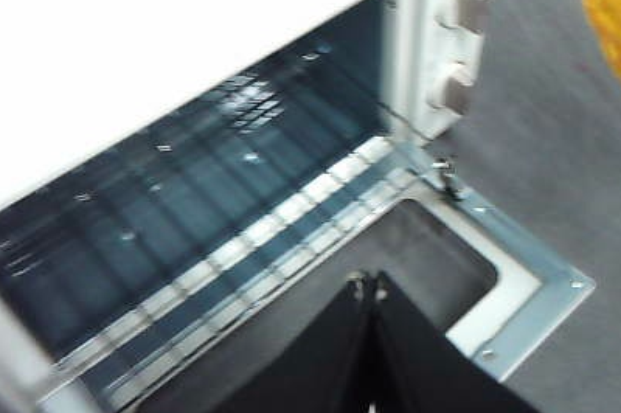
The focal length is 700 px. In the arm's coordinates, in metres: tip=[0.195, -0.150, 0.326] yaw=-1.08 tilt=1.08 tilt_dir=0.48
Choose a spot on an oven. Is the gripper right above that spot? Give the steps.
Oven: at (171, 42)
Going straight down, the gripper lands: below the picture
Gap right in the picture: about -0.094 m
Gap up in the picture: about 0.204 m
Picture right, in the arm's axes = (cos(yaw), sin(yaw)) = (cos(-1.08), sin(-1.08)) = (0.471, -0.882)
Picture up, in the arm's axes = (-sin(yaw), cos(yaw)) = (0.882, 0.471)
Move = gap right * picture right + gap up * picture up = -0.094 * (0.471, -0.882) + 0.204 * (0.882, 0.471) = (0.136, 0.179) m
Target = tip + move = (0.195, -0.150) + (0.136, 0.179) = (0.331, 0.029) m
Distance to move = sqrt(0.136^2 + 0.179^2) = 0.225 m
Lined up (within 0.02 m)? 0.225 >= 0.02, so no
